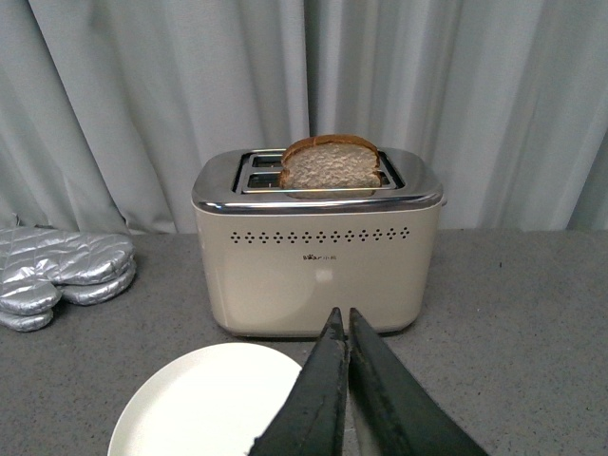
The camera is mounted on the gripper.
Out of the surface at x=38, y=319 and the surface at x=527, y=400, which is closer in?
The surface at x=527, y=400 is nearer.
Of the surface at x=104, y=408 and the surface at x=498, y=42, which has the smaller depth?
The closer one is the surface at x=104, y=408.
Is the surface at x=568, y=357 nearer to the camera than the surface at x=553, y=197, or the other way round?
That would be the surface at x=568, y=357.
What's the z-distance of the surface at x=573, y=343 from the camera?
0.430m, roughly.
From the surface at x=553, y=197, how far is the surface at x=527, y=400?
~0.400m
